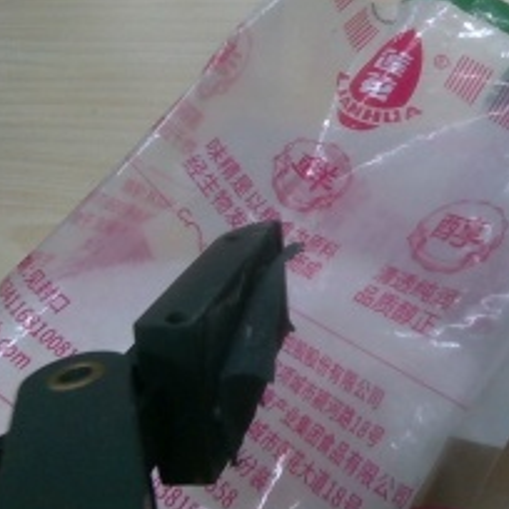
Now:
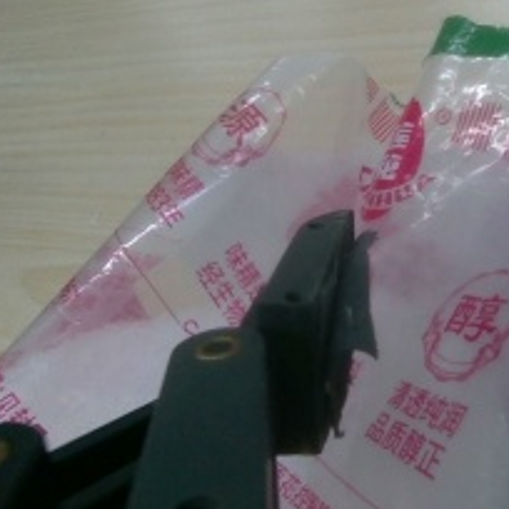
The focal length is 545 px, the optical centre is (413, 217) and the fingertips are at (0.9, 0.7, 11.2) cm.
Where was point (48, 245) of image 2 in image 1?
[40, 206]
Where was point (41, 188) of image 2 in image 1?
[32, 155]
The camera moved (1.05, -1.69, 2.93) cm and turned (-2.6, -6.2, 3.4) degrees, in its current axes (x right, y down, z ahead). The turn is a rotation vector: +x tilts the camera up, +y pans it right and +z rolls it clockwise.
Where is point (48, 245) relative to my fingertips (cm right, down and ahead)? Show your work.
Same point in image 1: (40, 206)
Lens distortion: small
Corrected for the turn = (40, 206) rotated by (2.6, 6.2, -3.4) degrees = (120, 202)
Shift in x = 120 − 48 = 72 px
Pixels from centre = 120 − 413 = -293 px
Depth = (focal length × move right − pixels from centre × move ahead) / shift = (545 × 1.05 − (-293) × 2.93) / 72 = (572.25 − (-858.49)) / 72 = 1430.74 / 72 = 19.9 cm
Right of the camera ≈ -13.5 cm
Down from the camera ≈ 1.1 cm
Offset = (right, down, depth) − fingertips = (-13.5, 1.1, 19.9) − (0.9, 0.7, 11.2) = (-14.4, 0.4, 8.7) cm
Between the fingers? no
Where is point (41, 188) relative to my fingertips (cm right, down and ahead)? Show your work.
Same point in image 1: (32, 155)
Lens distortion: small
Corrected for the turn = (32, 155) rotated by (2.6, 6.2, -3.4) degrees = (109, 154)
Shift in x = 109 − 41 = 68 px
Pixels from centre = 109 − 413 = -304 px
Depth = (focal length × move right − pixels from centre × move ahead) / shift = (545 × 1.05 − (-304) × 2.93) / 68 = (572.25 − (-890.72)) / 68 = 1462.97 / 68 = 21.5 cm
Right of the camera ≈ -14.9 cm
Down from the camera ≈ -1.2 cm
Offset = (right, down, depth) − fingertips = (-14.9, -1.2, 21.5) − (0.9, 0.7, 11.2) = (-15.8, -1.9, 10.3) cm
Between the fingers? no
